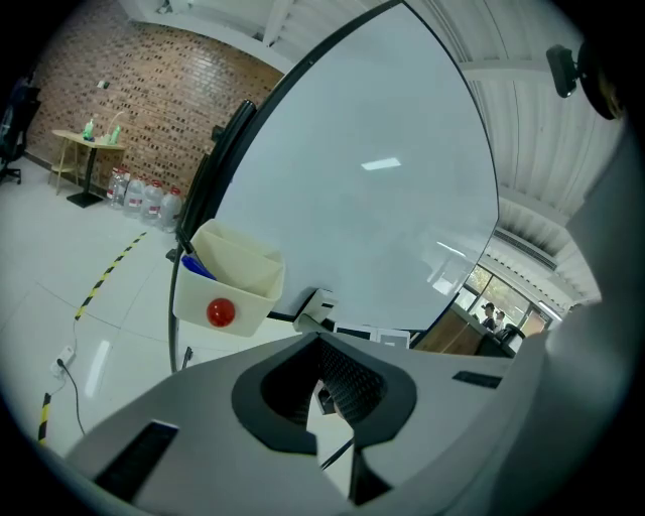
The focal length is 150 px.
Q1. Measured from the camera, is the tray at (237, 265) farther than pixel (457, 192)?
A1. No

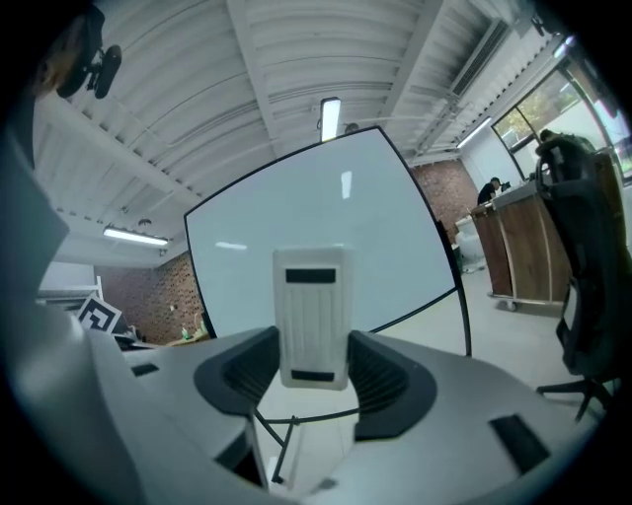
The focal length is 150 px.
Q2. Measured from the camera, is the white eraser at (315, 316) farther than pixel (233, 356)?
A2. Yes

